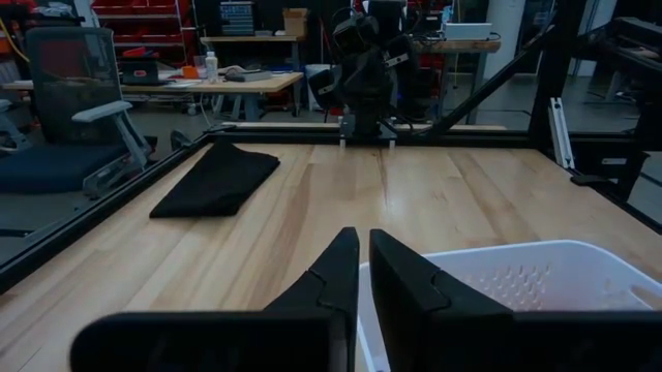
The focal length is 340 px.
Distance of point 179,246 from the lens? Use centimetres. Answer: Roughly 40.0 centimetres.
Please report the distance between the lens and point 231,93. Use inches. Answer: It's roughly 83.3 inches from the lens.
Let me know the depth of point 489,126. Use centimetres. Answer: That's 82.8 centimetres.
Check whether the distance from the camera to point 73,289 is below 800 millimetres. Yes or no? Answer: Yes.
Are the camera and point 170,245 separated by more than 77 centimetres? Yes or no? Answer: No.
